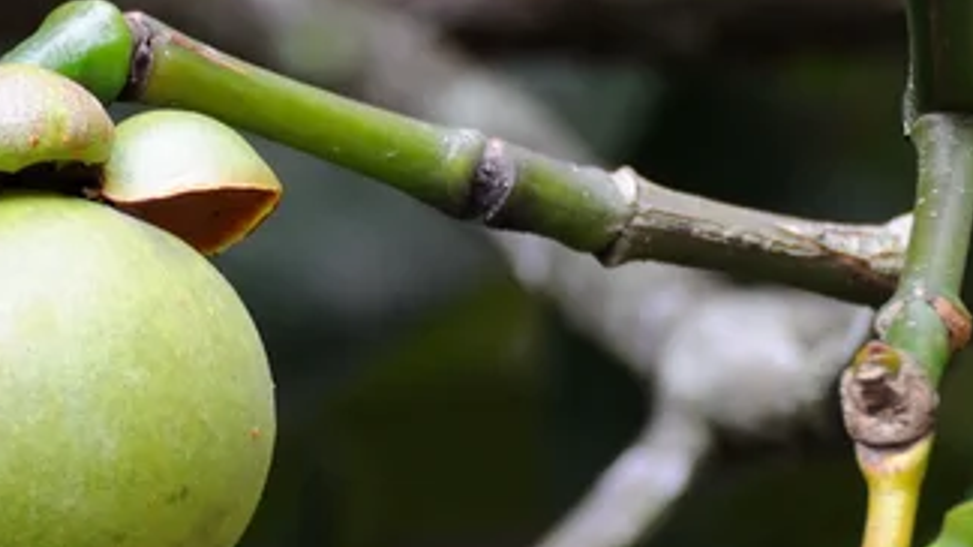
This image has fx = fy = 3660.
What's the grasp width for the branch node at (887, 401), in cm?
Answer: 0.9
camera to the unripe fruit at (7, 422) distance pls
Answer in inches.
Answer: 13.3
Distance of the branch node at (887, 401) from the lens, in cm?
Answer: 33.9
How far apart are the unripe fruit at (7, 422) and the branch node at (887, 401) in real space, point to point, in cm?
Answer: 8.1
